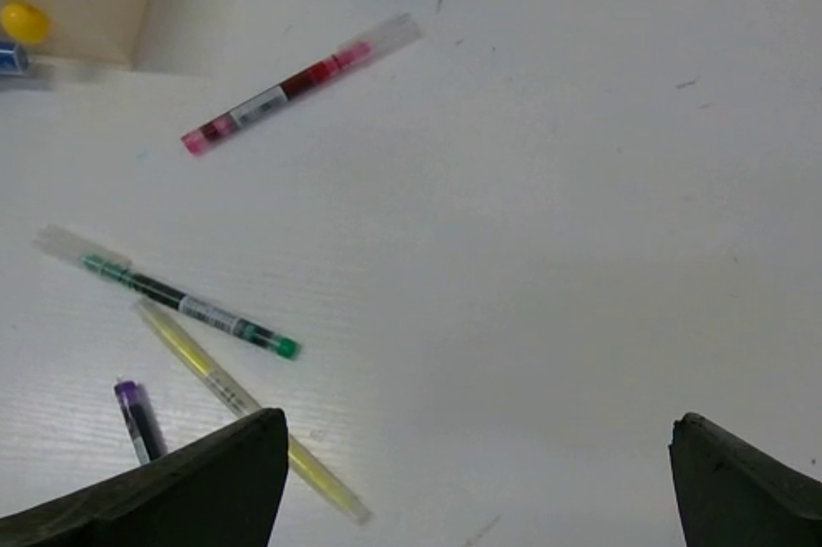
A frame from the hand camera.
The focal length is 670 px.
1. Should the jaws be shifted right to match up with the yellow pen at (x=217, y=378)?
No
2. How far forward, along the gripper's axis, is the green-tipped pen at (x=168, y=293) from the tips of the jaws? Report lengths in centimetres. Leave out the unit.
14.5
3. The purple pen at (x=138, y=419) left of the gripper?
Yes
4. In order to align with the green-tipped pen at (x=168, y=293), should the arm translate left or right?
left
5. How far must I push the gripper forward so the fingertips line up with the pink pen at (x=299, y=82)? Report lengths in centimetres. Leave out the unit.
25.6
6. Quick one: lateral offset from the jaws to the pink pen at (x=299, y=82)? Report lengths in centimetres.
left 10.6
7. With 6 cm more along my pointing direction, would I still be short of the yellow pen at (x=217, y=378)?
Yes
